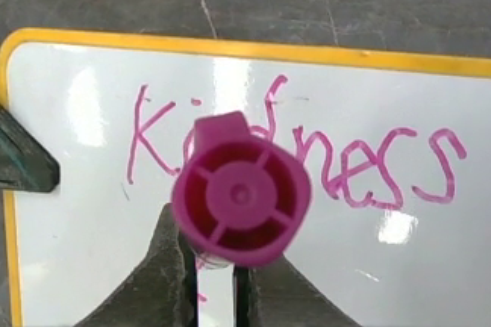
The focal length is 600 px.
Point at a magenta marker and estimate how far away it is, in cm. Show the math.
Position in the image: (241, 189)
Edges: (221, 256), (260, 139)
Apparent span = √((260 − 221)² + (256 − 139)²) = 123 px
Actual span ≈ 1.7 cm
Distance from the camera = focal length × actual span ÷ apparent span = 600 × 1.7 ÷ 123 = 8.3 cm
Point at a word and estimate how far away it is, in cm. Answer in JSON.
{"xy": [359, 156], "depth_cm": 20.0}
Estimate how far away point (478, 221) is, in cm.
18.7
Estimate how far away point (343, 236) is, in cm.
20.7
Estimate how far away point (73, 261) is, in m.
0.262
